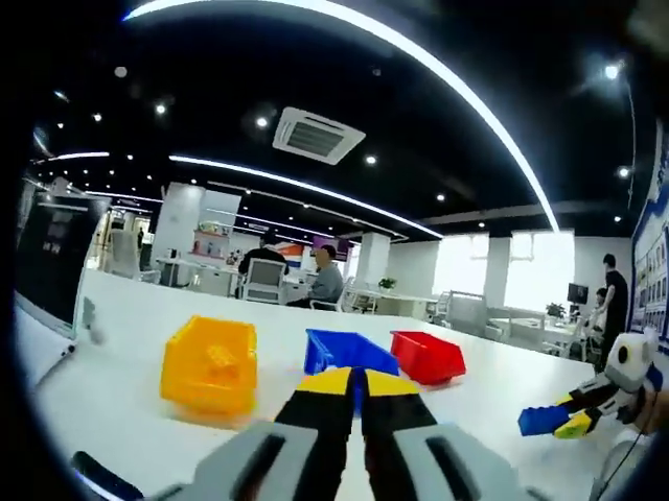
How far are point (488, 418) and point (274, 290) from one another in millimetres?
2615

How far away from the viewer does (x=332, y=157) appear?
2.627 metres

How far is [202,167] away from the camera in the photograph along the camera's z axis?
334.7 cm

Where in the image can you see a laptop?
(47, 261)

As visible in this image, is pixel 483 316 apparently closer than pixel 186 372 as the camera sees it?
No

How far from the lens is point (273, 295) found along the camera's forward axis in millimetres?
2592

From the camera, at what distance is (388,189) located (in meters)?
4.013

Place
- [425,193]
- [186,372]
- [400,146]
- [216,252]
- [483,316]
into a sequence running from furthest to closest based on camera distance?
[425,193]
[216,252]
[400,146]
[483,316]
[186,372]

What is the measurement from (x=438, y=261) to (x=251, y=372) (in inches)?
232.05

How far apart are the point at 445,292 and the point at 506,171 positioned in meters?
2.701

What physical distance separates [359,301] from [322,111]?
404.5 centimetres

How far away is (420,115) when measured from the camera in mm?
1910

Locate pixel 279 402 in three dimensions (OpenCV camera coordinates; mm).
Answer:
(-98, 185, 256)

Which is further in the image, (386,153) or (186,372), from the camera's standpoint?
(386,153)

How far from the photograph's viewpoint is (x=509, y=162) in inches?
85.99

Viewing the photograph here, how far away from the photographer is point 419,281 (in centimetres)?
565.7

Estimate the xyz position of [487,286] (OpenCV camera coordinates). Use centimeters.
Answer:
(308.8, 38.1, 425.5)

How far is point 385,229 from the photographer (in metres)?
5.784
